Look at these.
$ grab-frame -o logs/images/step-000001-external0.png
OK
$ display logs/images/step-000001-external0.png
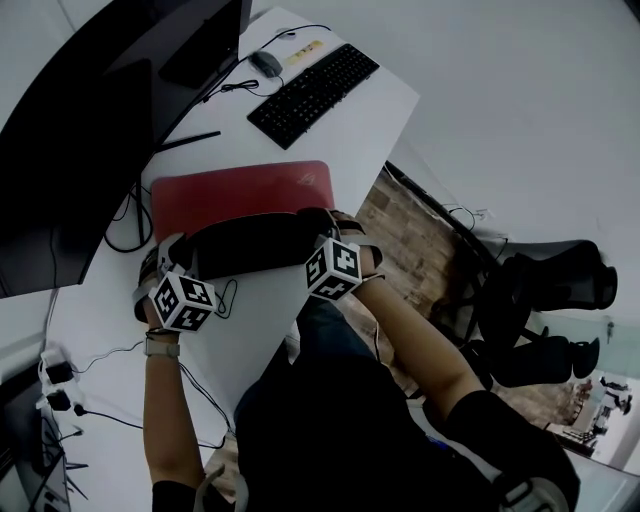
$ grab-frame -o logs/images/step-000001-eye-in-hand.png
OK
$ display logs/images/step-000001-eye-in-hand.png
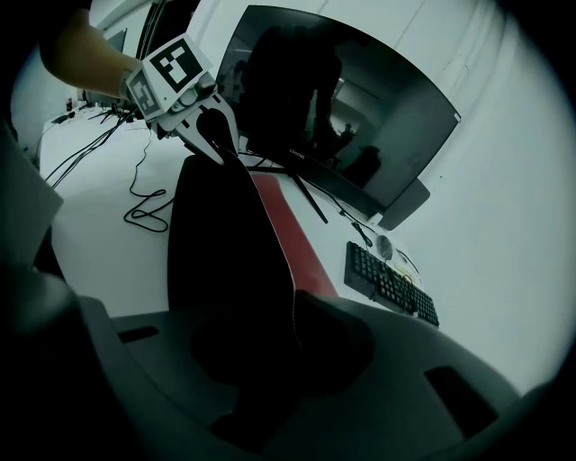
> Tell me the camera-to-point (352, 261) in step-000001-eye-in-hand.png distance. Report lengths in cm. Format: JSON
{"answer_cm": 29.0}
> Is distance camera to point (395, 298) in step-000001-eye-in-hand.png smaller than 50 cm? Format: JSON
{"answer": true}
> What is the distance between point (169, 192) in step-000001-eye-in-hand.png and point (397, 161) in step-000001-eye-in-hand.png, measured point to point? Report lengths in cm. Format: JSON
{"answer_cm": 52.9}
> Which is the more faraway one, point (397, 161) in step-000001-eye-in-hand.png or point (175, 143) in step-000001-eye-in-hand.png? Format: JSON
{"answer": "point (175, 143) in step-000001-eye-in-hand.png"}
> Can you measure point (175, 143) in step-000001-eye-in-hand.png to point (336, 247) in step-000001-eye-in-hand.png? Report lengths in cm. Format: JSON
{"answer_cm": 60.6}
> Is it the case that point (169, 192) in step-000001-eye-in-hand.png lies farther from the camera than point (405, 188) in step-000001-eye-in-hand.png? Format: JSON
{"answer": false}
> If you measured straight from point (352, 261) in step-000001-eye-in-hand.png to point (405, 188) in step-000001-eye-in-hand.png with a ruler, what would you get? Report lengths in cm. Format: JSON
{"answer_cm": 25.9}
